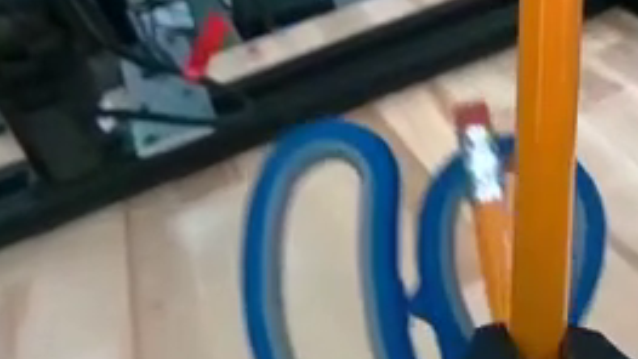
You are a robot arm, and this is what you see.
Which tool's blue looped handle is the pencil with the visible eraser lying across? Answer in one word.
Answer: Scissors
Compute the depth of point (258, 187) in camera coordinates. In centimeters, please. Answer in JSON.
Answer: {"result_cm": 16.6}
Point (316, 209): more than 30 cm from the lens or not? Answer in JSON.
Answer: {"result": true}
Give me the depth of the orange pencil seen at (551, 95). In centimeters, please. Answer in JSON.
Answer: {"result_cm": 9.1}
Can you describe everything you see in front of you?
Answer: I see a pair of scissors with blue and grey handles on a light wooden surface, with an orange pencil lying across one handle loop. A long orange pencil-like shaft stands upright in the foreground between dark gripper tips. Behind them is a black bar, with metal parts, dark cables and a small red piece at the upper left.
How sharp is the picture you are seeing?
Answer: The picture is rather blurry and lacks fine detail.
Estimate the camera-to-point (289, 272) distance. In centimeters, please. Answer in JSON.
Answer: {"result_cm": 39.0}
